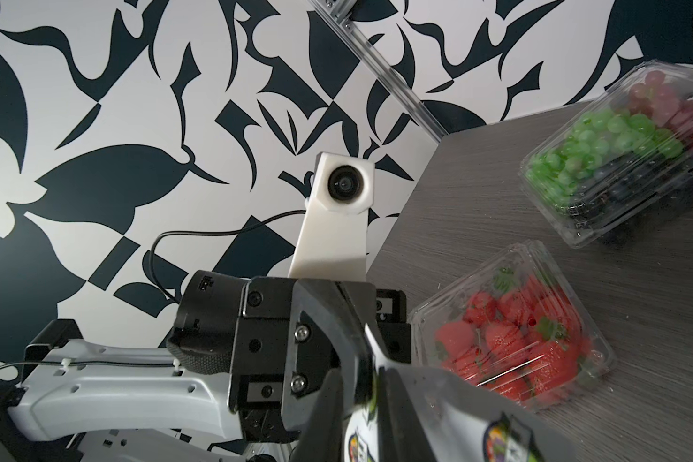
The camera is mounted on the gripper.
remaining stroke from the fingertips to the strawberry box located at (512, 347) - 171 mm
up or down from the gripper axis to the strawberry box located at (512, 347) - Down
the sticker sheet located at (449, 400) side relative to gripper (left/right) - Right
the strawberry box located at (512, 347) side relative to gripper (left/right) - Right
